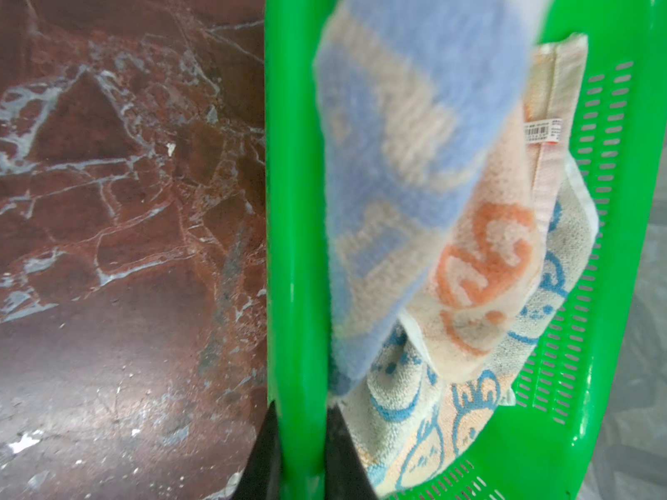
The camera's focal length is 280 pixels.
Operator: is point 140,265 more distant from the lens than point 516,336
Return a boolean.
Robot: false
Operator: Which one is more distant from the lens: point 546,117 or point 105,286?
Robot: Point 546,117, by depth.
Operator: how far is point 125,388 from point 105,286 in real life
A rough figure will do.
Robot: Roughly 59 mm in a straight line.
Operator: How far apart, point to point, are point 546,117 and point 140,265? A rough figure will do.
Robot: About 269 mm.
Operator: Distance between point 516,336 and point 71,376 please
A rough figure will do.
Robot: Approximately 279 mm.
